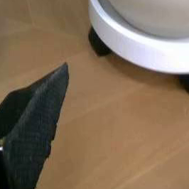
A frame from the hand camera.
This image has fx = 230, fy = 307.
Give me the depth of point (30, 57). around 59.6 centimetres
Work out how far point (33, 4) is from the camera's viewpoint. around 73.9 centimetres
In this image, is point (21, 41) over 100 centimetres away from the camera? no
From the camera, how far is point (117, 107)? around 48.3 centimetres
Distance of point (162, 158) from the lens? around 40.8 centimetres
